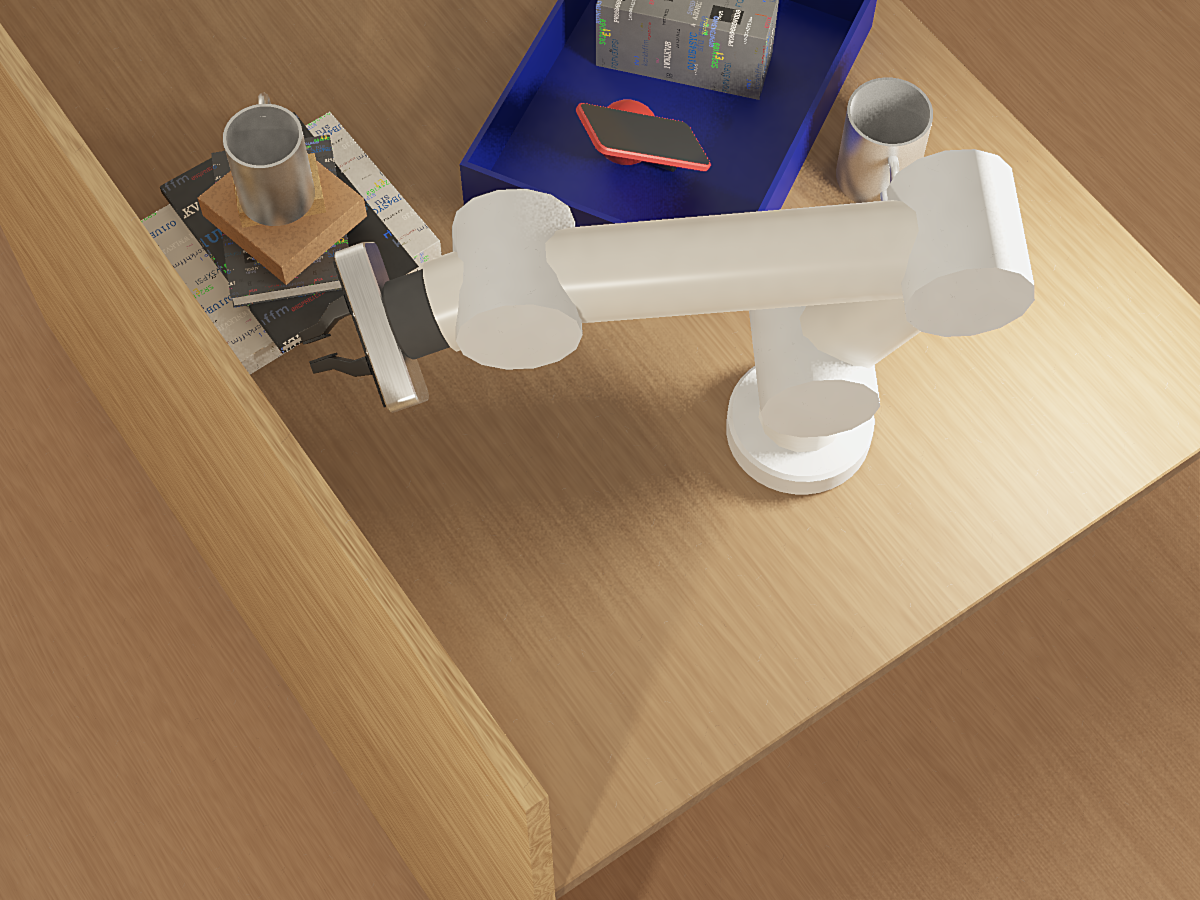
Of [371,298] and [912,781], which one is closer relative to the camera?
[371,298]

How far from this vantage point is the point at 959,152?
5.354ft

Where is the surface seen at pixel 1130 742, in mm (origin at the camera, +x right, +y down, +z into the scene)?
(706, 389, 2635)

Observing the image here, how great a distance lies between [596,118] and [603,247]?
0.332 meters

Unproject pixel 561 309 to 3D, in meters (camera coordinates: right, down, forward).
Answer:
(-0.032, -0.117, 1.652)

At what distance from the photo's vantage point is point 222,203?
1943 mm

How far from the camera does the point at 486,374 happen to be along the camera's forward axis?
6.434ft

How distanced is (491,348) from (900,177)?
37.4cm

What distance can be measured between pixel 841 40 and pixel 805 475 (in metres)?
0.552

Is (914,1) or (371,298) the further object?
(914,1)

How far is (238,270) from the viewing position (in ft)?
6.380

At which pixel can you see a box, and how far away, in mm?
(689, 41), 2060 mm

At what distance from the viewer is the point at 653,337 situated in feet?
6.501

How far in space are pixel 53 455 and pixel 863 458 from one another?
139.1 centimetres

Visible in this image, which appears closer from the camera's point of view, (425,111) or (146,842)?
(425,111)

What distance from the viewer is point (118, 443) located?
284.0 centimetres

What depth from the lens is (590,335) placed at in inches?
78.04

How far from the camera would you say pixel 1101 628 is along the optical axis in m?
2.711
